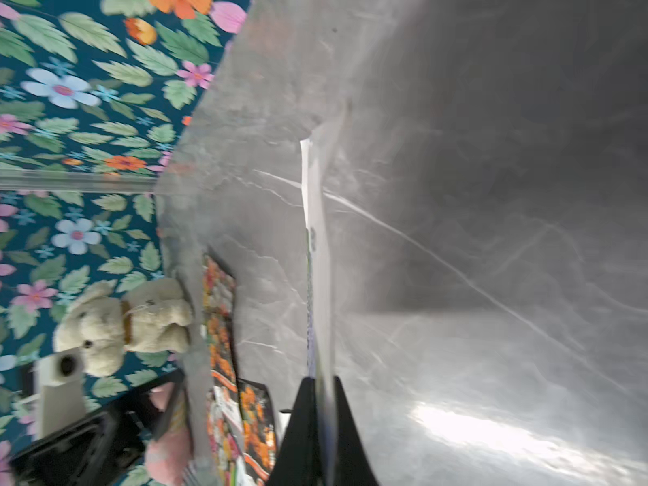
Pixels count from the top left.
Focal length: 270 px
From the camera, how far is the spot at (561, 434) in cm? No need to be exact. 14 centimeters
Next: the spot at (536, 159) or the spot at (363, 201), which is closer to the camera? The spot at (536, 159)
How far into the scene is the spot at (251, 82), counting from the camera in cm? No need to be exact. 33 centimeters
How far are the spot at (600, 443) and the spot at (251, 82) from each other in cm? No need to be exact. 40 centimeters
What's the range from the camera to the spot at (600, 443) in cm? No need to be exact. 13 centimeters
